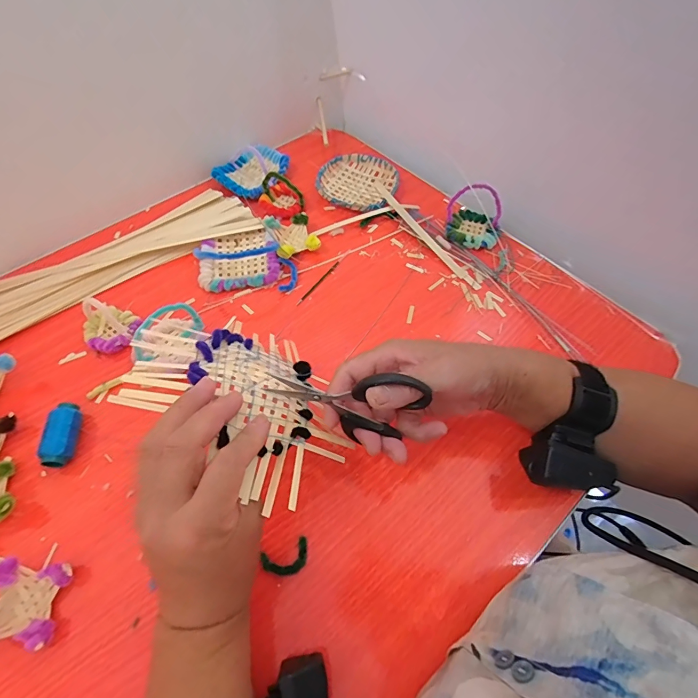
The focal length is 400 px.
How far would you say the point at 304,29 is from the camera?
54.1 centimetres

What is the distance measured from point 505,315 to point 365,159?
11.87 inches

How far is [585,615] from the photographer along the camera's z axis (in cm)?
21.6

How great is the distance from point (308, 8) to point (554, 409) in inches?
22.91

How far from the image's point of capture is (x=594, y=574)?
237 millimetres

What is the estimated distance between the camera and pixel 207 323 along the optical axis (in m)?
0.449

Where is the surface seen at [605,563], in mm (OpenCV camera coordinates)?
(154, 128, 242)

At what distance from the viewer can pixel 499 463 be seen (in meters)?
0.362

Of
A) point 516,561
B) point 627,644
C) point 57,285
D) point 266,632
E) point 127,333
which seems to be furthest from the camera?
point 57,285

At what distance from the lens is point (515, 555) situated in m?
0.322

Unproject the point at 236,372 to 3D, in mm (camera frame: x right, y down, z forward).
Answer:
(-82, 17, 293)

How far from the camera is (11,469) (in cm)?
35.0

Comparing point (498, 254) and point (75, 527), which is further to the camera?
point (498, 254)

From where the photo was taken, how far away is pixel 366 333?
43.8 centimetres

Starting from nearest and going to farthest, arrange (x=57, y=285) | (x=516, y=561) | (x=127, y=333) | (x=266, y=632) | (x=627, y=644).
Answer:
1. (x=627, y=644)
2. (x=266, y=632)
3. (x=516, y=561)
4. (x=127, y=333)
5. (x=57, y=285)

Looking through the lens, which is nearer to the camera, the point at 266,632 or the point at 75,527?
the point at 266,632

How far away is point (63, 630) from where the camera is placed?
300 mm

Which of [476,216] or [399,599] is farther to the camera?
[476,216]

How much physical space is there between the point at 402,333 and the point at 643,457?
23.7 cm

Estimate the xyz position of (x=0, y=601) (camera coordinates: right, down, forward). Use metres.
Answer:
(-0.254, 0.184, 0.293)

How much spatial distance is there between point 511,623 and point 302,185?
1.770 feet

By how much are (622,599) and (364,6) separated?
63.8 cm

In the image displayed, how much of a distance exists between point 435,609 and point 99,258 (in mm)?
508
